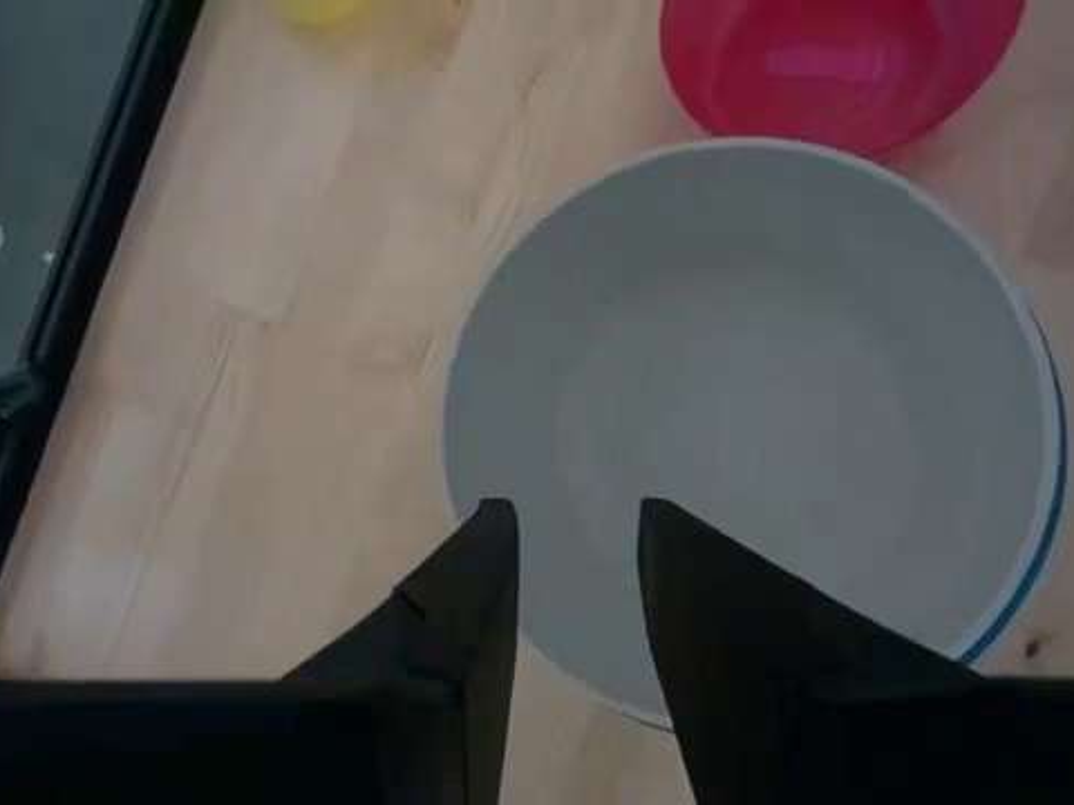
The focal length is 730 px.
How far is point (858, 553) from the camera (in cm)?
22.3
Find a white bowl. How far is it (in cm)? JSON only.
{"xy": [761, 383], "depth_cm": 24.9}
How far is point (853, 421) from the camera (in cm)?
23.6
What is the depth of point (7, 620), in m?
0.418
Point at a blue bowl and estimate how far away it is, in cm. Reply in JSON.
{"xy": [1048, 504], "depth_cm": 17.2}
